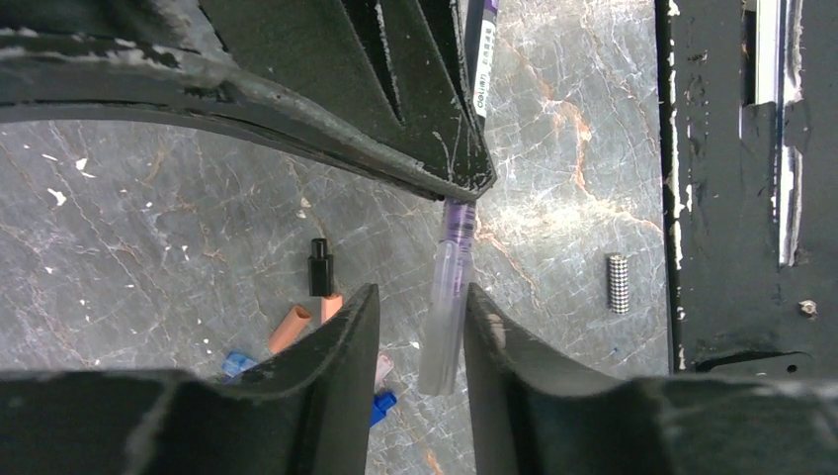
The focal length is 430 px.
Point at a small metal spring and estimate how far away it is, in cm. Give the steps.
Location: (618, 262)
Endpoints: (618, 254), (618, 313)
Apparent span = 313 - 254 = 59 px
Actual span ≈ 3.6 cm
Depth = focal length * actual span / apparent span = 430 * 3.6 / 59 = 26.2 cm
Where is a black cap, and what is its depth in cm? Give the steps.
Location: (321, 264)
Endpoints: (319, 238), (321, 296)
Apparent span = sqrt((321 - 319)^2 + (296 - 238)^2) = 58 px
Actual span ≈ 3.4 cm
Depth = focal length * actual span / apparent span = 430 * 3.4 / 58 = 25.2 cm
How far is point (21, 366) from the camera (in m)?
0.269
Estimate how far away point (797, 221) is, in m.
0.251
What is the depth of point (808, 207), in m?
0.250
